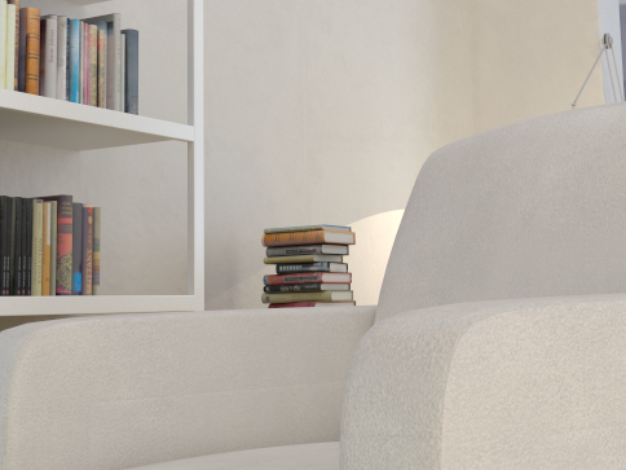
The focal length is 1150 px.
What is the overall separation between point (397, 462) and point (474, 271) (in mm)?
781

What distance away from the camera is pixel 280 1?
4.44 meters

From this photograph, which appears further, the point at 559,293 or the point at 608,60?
the point at 608,60

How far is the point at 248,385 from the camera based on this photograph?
171 cm

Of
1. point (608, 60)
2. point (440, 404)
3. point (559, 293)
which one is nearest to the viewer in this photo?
point (440, 404)

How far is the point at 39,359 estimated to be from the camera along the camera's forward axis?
4.99 feet

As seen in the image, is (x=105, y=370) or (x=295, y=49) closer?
(x=105, y=370)

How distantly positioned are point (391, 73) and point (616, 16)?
143 centimetres

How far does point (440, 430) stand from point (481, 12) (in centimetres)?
524

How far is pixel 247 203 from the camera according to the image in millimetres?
4199

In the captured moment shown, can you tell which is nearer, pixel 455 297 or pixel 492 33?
pixel 455 297

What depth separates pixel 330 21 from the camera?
4.75 metres

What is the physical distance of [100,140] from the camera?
3.31 meters

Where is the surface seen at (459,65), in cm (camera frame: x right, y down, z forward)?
(75, -87, 579)

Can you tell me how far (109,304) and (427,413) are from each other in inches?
83.2

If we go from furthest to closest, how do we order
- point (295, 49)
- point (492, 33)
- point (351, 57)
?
point (492, 33), point (351, 57), point (295, 49)

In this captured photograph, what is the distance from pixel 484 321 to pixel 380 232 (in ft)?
13.4

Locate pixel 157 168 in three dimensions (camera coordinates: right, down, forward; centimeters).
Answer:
(-50, -22, 379)

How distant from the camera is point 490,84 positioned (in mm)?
5847

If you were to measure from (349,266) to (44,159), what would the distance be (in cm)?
170

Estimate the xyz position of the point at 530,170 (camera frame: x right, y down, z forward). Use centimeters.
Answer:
(32, -9, 166)

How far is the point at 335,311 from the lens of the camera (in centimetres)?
182

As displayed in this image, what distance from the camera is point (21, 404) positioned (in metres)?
1.51
